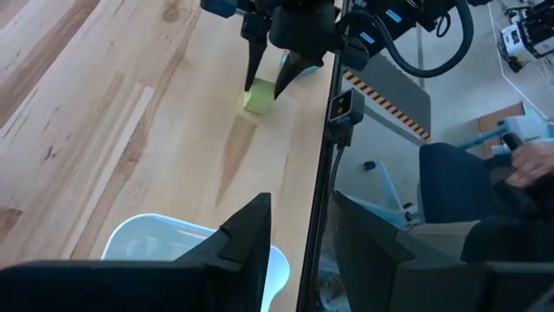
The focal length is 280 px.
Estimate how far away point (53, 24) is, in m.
0.270
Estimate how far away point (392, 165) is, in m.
1.909
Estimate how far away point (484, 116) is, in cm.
280.5
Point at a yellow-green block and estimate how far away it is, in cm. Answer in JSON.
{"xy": [256, 104], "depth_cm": 35.4}
